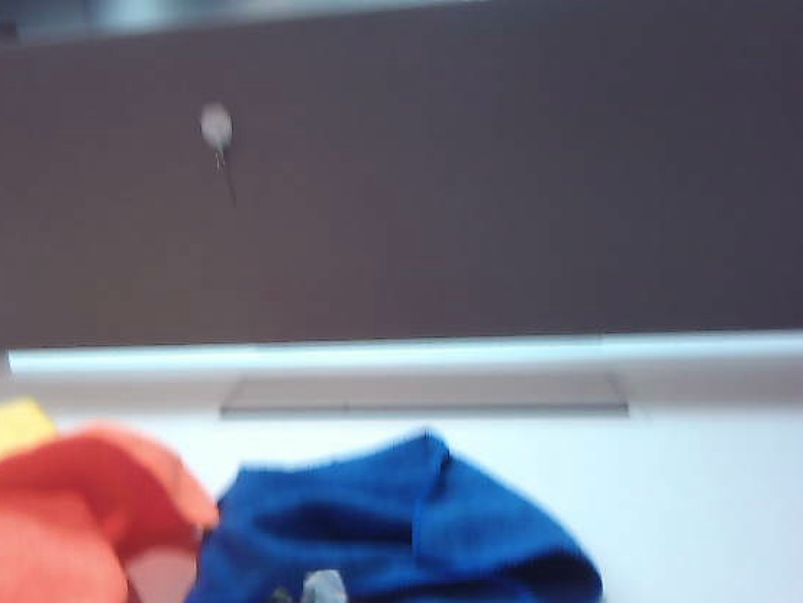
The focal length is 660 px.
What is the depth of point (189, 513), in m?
0.390
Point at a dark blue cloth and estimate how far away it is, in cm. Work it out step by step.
Location: (434, 544)
Opposite edges: (222, 515), (600, 583)
Apparent span = √((600 − 222)² + (583 − 515)²) = 384 px
Actual span ≈ 21.6 cm
Distance from the camera = focal length × actual span ÷ apparent span = 660 × 21.6 ÷ 384 = 37.1 cm
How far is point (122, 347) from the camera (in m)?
0.749
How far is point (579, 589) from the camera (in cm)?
36.0
